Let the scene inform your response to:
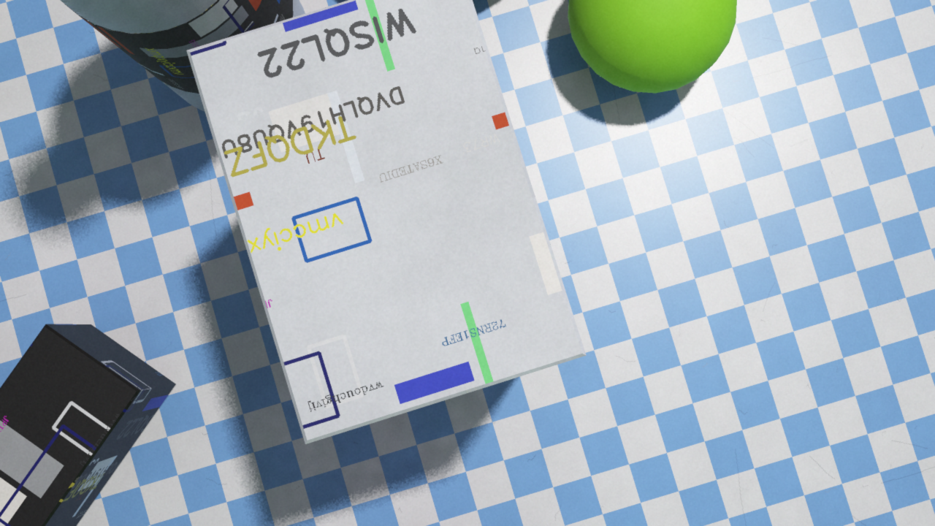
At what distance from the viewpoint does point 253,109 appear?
245 mm

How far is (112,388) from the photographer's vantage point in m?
0.356

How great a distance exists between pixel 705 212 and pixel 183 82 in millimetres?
198

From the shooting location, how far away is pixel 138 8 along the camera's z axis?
10.69 inches

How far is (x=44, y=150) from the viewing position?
406 mm

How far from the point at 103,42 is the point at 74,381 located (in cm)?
13.7

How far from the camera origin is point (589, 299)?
402 millimetres

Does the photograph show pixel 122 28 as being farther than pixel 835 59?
No

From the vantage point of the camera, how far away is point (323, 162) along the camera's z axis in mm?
244

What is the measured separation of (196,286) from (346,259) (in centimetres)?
17.8

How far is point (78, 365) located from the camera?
14.03 inches

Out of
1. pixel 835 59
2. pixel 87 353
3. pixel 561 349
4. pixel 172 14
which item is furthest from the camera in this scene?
pixel 835 59

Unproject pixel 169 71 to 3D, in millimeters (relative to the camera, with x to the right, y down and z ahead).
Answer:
(-95, -61, 336)

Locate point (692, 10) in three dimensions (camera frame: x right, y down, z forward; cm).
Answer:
(7.6, -8.5, 35.4)

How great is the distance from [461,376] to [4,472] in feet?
0.648

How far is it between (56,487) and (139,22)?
166mm

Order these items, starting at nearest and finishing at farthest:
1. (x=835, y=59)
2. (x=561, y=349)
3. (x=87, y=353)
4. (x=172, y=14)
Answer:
(x=561, y=349)
(x=172, y=14)
(x=87, y=353)
(x=835, y=59)

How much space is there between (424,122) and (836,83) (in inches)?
8.91

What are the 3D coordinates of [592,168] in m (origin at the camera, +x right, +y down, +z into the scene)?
(0.048, -0.037, 0.405)

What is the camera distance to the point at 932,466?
15.64 inches

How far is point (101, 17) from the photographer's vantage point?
28.0 centimetres

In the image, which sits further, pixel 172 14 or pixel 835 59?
pixel 835 59
